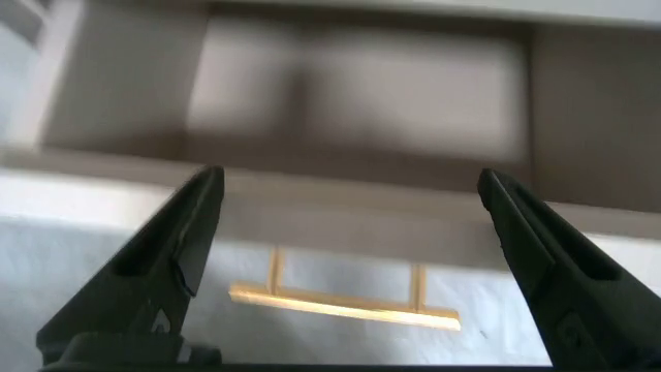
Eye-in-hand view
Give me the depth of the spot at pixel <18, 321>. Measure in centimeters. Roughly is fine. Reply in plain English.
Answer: The estimated depth of the spot at pixel <18, 321> from the camera is 63 centimeters.
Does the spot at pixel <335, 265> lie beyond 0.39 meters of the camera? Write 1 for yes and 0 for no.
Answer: 1
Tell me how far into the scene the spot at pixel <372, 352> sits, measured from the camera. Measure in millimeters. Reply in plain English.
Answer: Measured from the camera, the spot at pixel <372, 352> is 591 millimeters away.
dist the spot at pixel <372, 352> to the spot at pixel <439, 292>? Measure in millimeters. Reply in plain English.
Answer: The real-world distance between the spot at pixel <372, 352> and the spot at pixel <439, 292> is approximately 160 millimeters.
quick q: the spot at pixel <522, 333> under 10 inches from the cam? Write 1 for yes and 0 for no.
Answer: 0
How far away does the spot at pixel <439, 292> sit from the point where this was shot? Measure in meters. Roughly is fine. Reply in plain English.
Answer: The spot at pixel <439, 292> has a depth from the camera of 0.61 meters.
